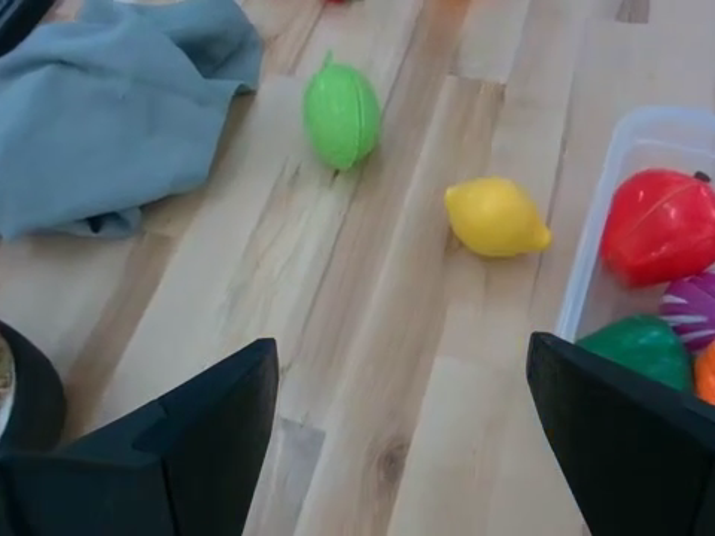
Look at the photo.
**Question:** From the tips of the fingers, how far forward along the approach axis is the yellow lemon in mm? Number only.
**Answer:** 153

**Question:** my fingertips and the green fruit @ (x=343, y=109), less than 300 millimeters apart?
**Answer:** yep

**Question:** gripper has to go right for the yellow lemon?
**Answer:** yep

**Question:** Lining up with the grey cloth @ (x=99, y=106) — what's the left/right and up/down move for the gripper in mm?
**Answer:** left by 171; up by 51

**Question:** Forward distance along the gripper's axis, fingertips to the grey cloth @ (x=99, y=106) in mm? Number only.
**Answer:** 219

